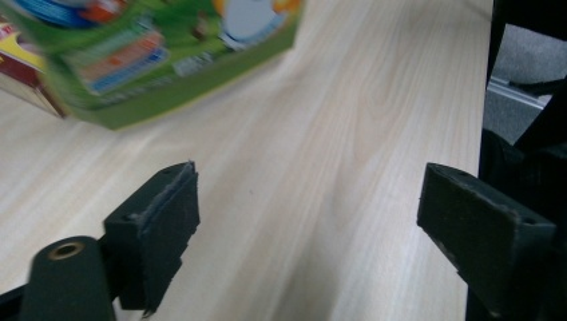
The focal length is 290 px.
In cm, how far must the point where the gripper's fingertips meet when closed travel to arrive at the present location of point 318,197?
4.6

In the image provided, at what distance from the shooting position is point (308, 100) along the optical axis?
7.53 inches

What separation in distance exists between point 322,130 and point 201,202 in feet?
0.275

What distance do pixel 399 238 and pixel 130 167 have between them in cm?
14.7

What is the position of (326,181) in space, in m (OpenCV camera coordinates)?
(0.024, 0.011, 0.162)

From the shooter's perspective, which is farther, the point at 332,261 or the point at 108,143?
the point at 108,143

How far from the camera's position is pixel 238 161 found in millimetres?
164

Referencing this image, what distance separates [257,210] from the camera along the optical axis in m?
0.150

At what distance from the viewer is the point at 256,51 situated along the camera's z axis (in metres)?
0.170

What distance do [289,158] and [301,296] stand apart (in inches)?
2.86

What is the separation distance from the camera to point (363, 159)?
0.563 ft

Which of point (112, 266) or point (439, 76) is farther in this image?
point (439, 76)

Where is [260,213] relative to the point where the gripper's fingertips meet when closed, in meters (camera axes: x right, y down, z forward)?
(-0.022, 0.020, 0.036)

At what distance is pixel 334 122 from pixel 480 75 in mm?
132

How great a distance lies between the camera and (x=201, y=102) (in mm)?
183

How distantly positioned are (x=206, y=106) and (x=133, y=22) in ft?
0.219

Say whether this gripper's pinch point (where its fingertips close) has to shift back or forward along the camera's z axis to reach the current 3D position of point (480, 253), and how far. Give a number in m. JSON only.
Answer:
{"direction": "back", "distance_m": 0.044}

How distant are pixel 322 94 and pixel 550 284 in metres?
0.156

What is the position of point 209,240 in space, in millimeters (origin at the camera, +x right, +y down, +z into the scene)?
(-36, 38, 140)

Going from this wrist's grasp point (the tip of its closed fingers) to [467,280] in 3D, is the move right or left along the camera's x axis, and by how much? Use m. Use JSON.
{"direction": "right", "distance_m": 0.038}

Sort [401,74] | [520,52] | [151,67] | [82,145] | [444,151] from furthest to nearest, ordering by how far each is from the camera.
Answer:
[520,52] → [401,74] → [444,151] → [82,145] → [151,67]

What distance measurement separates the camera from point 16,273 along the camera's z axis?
12.5 centimetres

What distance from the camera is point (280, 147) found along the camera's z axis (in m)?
0.171

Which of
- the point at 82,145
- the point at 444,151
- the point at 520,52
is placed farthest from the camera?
the point at 520,52

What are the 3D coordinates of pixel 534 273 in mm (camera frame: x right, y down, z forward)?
(53, 24, 61)

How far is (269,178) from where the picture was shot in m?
0.160

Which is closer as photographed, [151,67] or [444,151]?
[151,67]
